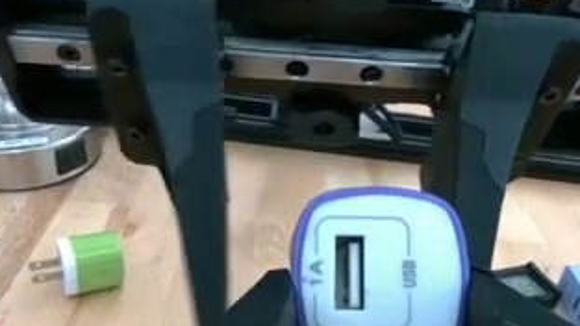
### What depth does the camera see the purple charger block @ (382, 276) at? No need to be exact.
10 cm

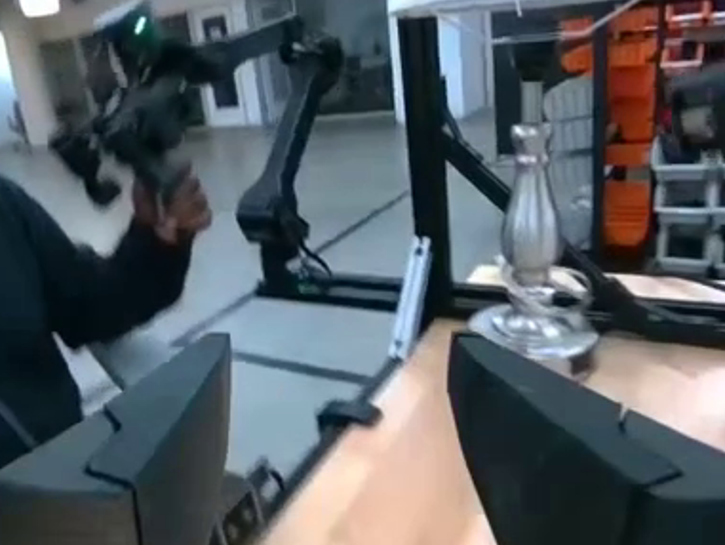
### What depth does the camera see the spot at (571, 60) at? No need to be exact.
249 cm

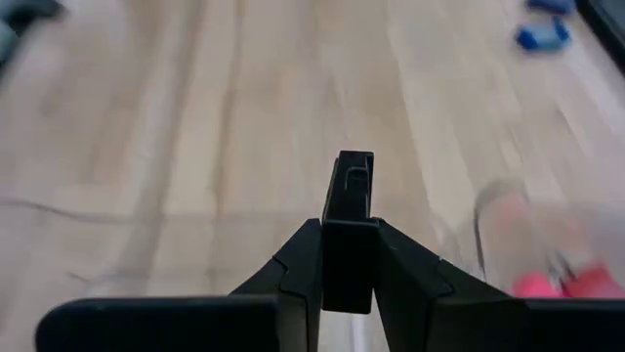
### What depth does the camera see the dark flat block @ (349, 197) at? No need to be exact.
10 cm

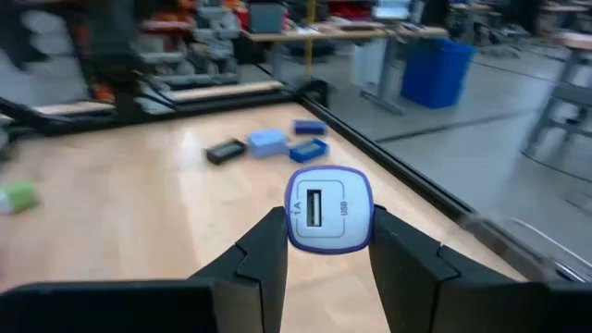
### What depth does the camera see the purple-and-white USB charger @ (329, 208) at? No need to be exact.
10 cm

